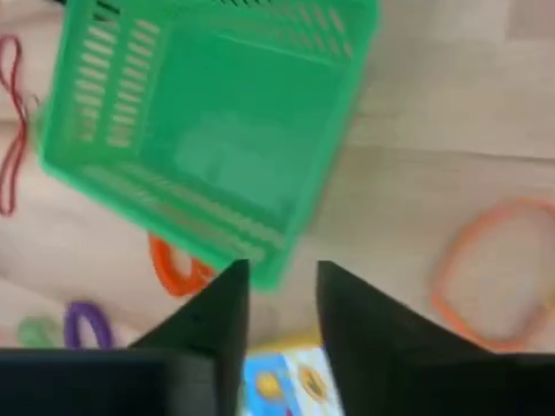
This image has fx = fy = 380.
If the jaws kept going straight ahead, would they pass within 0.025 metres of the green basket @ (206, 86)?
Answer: no
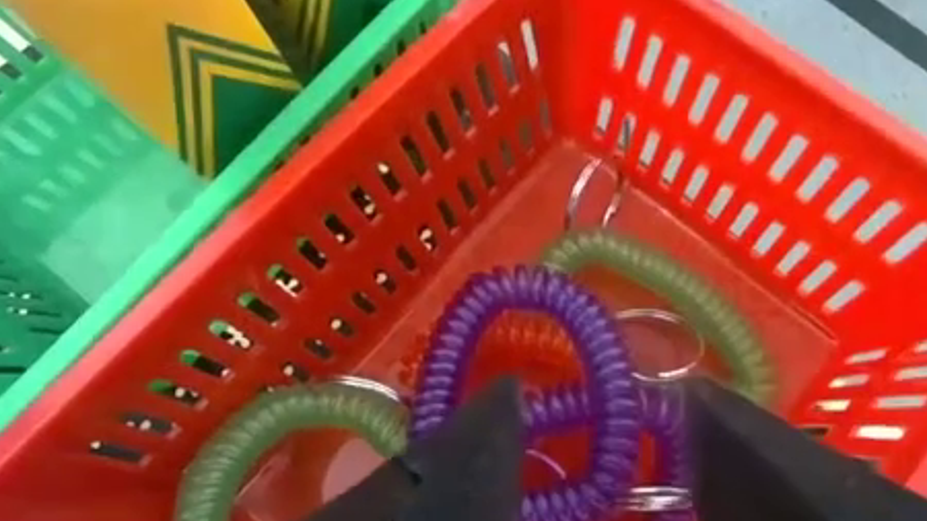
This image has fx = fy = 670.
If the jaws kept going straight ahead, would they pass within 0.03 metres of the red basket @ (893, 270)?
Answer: no
